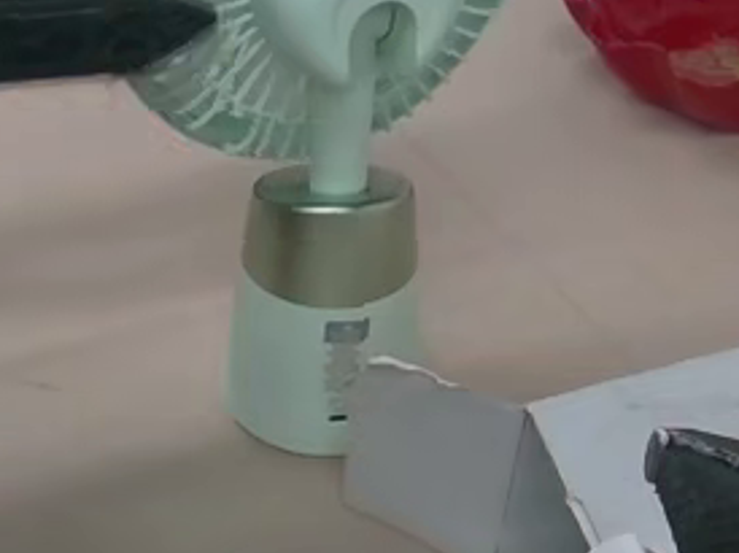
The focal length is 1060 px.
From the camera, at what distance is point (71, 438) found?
0.396 m

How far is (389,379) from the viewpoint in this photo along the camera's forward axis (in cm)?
32.9

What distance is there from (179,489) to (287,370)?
0.059 meters

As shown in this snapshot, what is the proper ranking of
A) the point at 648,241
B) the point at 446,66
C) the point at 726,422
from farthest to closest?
1. the point at 648,241
2. the point at 446,66
3. the point at 726,422

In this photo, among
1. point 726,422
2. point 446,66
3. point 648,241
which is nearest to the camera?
point 726,422

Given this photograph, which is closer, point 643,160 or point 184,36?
point 184,36

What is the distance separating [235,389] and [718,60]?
0.389m

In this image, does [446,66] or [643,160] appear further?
[643,160]

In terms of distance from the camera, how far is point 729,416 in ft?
0.962

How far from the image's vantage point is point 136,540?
14.09 inches

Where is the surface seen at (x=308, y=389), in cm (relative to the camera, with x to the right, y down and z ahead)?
(-2.2, 4.1, 38.1)

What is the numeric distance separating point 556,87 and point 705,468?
55.8 centimetres

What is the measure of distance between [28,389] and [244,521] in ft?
0.371

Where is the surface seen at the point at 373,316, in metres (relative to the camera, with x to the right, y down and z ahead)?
(0.000, 0.014, 0.374)

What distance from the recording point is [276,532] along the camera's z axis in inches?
14.41

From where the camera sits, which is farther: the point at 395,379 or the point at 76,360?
the point at 76,360

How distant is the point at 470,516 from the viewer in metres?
0.344

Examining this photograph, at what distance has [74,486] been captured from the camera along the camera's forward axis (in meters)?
0.376

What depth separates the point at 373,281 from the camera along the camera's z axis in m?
0.370

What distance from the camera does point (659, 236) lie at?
52.2 centimetres

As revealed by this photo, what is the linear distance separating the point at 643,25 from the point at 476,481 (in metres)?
0.426

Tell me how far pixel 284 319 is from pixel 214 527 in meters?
0.077

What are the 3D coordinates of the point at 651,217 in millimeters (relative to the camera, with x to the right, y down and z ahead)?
(131, -27, 534)
